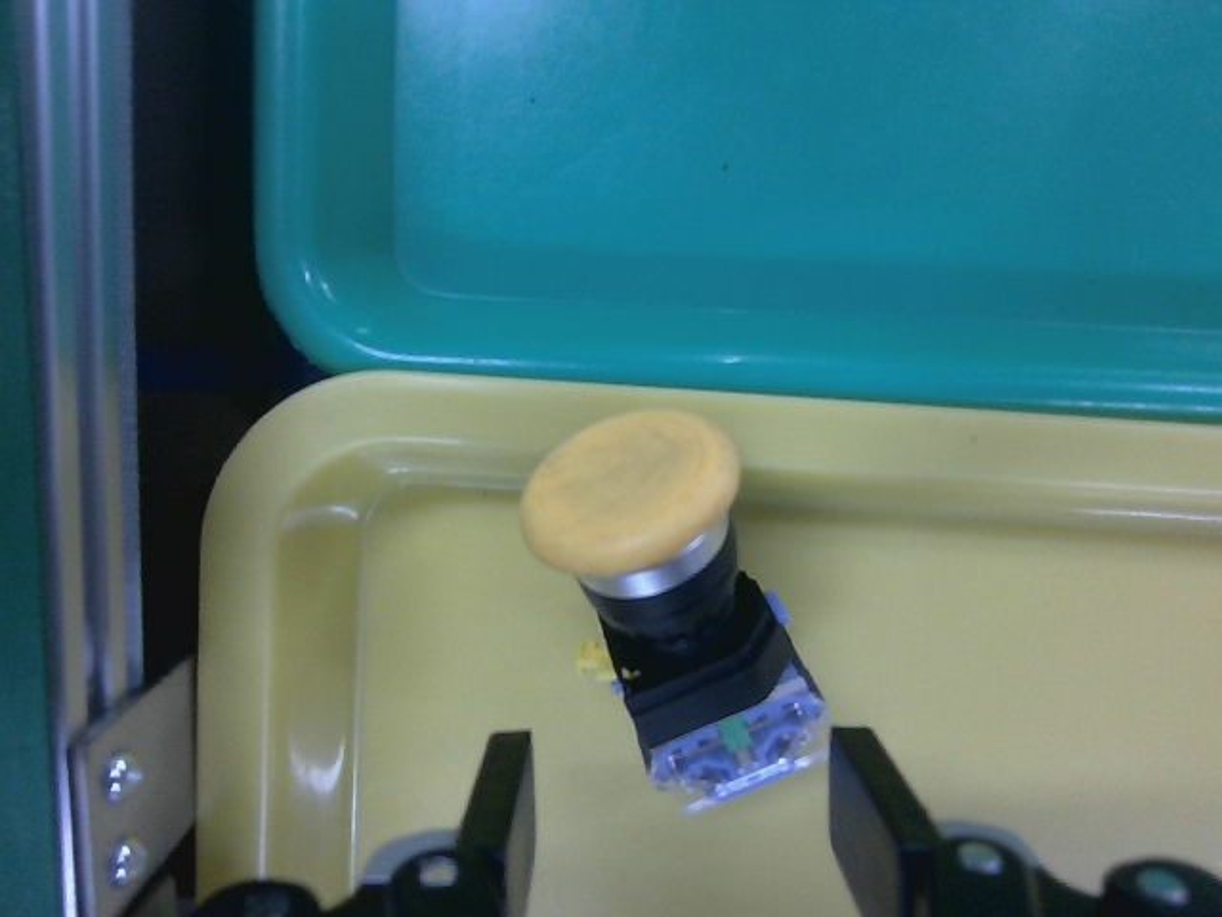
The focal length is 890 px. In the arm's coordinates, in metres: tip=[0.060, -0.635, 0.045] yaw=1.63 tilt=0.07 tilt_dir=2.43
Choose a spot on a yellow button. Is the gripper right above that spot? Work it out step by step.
Yellow button: at (642, 482)
Where the gripper would land: (674, 757)
Error right in the image ≈ -0.006 m
Error up in the image ≈ 0.054 m
Image right, in the arm's axes = (cos(yaw), sin(yaw)) = (cos(1.63), sin(1.63)) = (-0.059, 0.998)
Image up, in the arm's axes = (-sin(yaw), cos(yaw)) = (-0.998, -0.059)
Move = error right × image right + error up × image up = -0.006 × (-0.059, 0.998) + 0.054 × (-0.998, -0.059) = (-0.054, -0.009) m
New position = tip + move = (0.060, -0.635) + (-0.054, -0.009) = (0.006, -0.644) m
Length of the move = √((-0.054)² + (-0.009)²) = 0.055 m
Lined up (within 0.02 m)? 0.055 ≥ 0.02, so no
